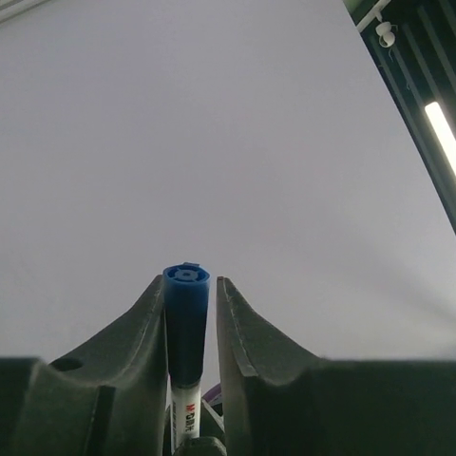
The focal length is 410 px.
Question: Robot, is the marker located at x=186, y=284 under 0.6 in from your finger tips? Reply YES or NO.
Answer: NO

